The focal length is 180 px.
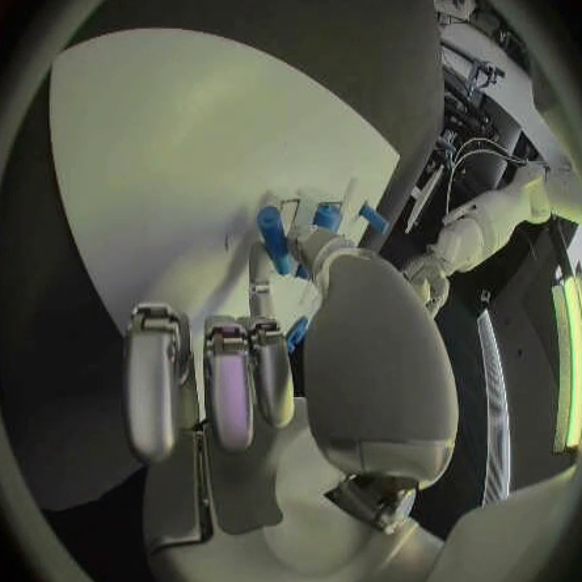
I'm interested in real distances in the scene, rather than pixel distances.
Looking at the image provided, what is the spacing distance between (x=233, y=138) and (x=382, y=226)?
0.211 metres

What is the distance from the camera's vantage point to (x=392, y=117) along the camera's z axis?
0.165 m

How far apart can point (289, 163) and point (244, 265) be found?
0.072m

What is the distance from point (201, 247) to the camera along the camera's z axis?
0.101m

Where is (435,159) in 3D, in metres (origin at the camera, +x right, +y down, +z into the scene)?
(1.200, -0.896, 1.020)

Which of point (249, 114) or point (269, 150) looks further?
point (269, 150)

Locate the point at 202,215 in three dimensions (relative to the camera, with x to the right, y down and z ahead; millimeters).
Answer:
(-50, -35, 90)

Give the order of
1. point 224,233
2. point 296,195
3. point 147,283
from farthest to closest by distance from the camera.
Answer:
1. point 296,195
2. point 224,233
3. point 147,283

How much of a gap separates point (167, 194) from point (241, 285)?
9.1 centimetres

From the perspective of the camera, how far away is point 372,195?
25.1 cm

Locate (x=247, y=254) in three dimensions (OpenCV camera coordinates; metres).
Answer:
(-0.035, -0.023, 0.136)

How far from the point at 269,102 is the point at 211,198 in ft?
0.178

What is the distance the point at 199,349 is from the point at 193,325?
0.031 meters

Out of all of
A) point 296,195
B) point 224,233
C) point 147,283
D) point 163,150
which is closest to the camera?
point 163,150

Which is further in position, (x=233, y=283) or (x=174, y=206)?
(x=233, y=283)

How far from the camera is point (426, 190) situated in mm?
1140

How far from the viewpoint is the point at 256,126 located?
8.1 cm

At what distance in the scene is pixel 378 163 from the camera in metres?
0.204

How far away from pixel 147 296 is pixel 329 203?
146 millimetres

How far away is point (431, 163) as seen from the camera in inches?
41.80

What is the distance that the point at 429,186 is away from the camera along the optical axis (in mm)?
1117

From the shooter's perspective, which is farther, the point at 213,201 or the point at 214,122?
the point at 213,201

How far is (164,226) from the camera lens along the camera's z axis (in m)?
0.076
